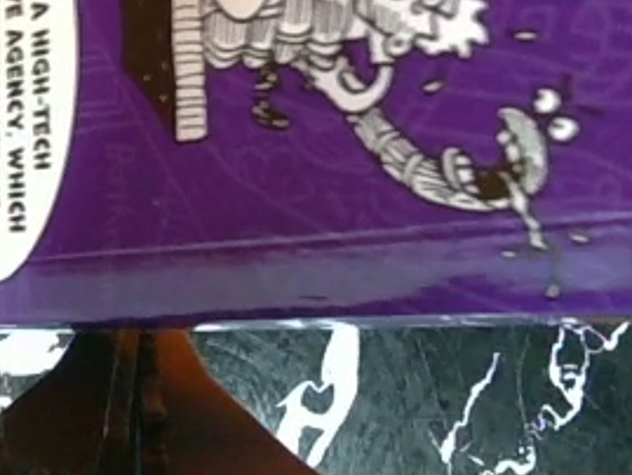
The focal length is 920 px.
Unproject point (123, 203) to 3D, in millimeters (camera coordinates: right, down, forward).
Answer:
(-20, -4, 95)

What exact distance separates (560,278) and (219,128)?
3.4cm

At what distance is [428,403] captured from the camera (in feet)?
0.66

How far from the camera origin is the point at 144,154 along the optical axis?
0.307 feet

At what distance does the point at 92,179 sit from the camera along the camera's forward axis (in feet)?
0.32

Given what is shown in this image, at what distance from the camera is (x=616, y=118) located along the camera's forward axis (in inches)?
2.99

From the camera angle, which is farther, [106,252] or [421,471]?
[421,471]

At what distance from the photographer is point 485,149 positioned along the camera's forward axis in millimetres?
80

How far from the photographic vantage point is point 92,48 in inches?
3.78

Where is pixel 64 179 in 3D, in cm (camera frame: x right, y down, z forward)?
(-2.8, -0.6, 9.8)

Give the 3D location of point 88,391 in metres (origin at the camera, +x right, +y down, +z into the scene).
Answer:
(-0.025, 0.017, 0.100)

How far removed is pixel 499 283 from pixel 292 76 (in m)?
0.03

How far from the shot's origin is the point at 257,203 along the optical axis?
0.09 meters

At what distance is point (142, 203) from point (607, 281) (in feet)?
0.15

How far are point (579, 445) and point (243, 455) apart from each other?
0.464 ft

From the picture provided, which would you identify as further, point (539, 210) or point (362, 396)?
point (362, 396)

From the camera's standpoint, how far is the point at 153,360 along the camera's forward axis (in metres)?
0.11

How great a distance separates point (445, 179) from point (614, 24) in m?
0.02

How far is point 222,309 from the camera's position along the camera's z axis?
0.09 meters

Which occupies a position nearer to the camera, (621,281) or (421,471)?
(621,281)

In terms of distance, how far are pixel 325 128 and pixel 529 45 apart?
0.02 metres
